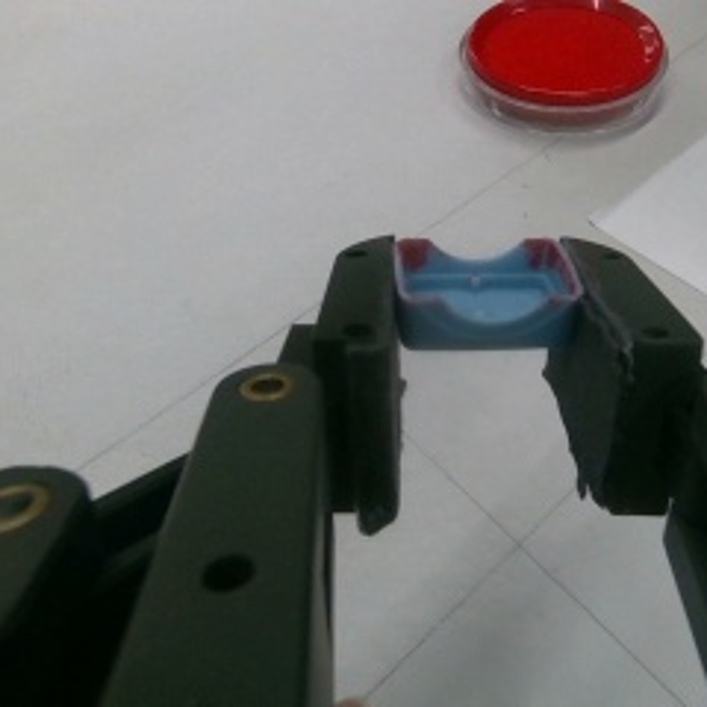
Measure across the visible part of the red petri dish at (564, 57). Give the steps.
True size ~ 7.4 cm
Edges: (466, 63), (664, 63)
Apparent size = 664 - 466 = 198 px
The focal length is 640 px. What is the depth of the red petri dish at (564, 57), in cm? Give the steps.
Distance from the camera = focal length * true size / apparent size = 640 * 7.4 / 198 = 23.9 cm
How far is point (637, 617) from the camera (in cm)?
13.9
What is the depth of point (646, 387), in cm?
8.3
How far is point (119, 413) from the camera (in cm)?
17.3
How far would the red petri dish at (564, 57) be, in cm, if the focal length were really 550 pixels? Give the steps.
Distance from the camera = focal length * true size / apparent size = 550 * 7.4 / 198 = 20.6 cm
